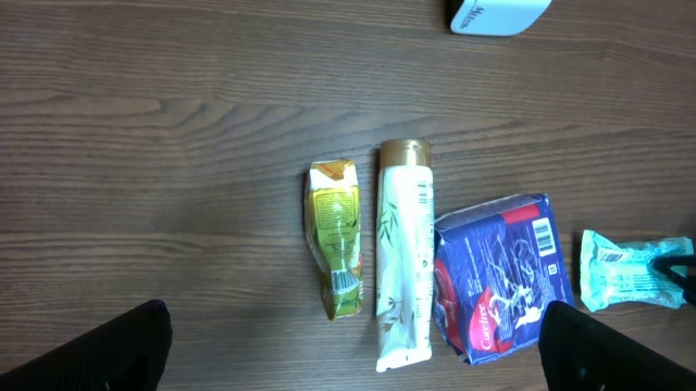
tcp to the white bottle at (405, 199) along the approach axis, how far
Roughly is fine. 20 cm.
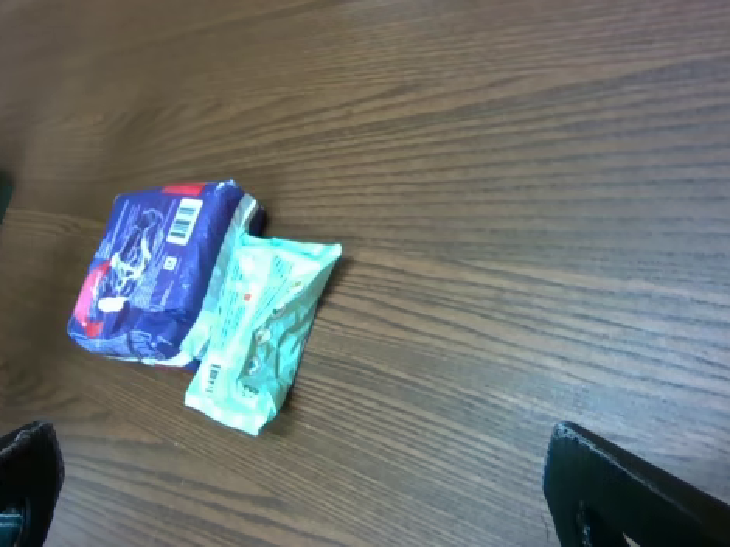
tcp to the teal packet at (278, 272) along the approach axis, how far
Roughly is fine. 21 cm.
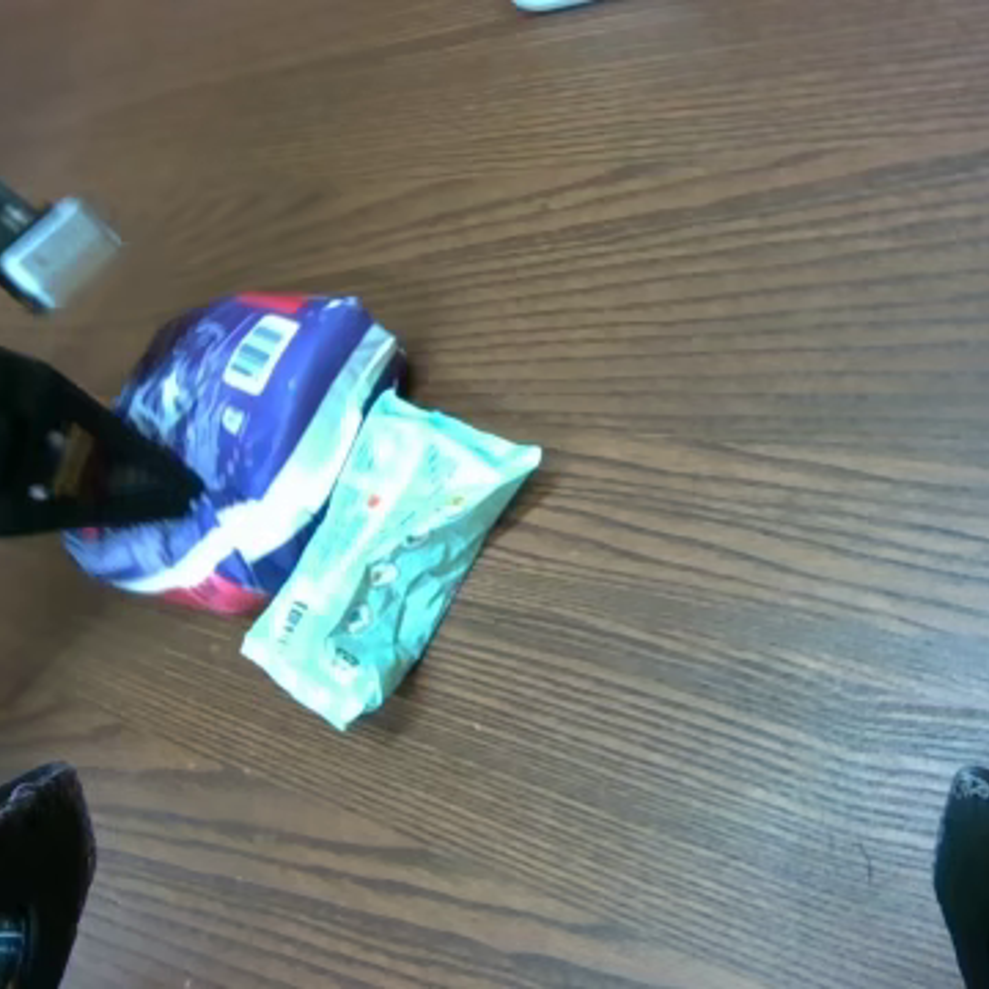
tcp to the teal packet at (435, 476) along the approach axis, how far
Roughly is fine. 23 cm.
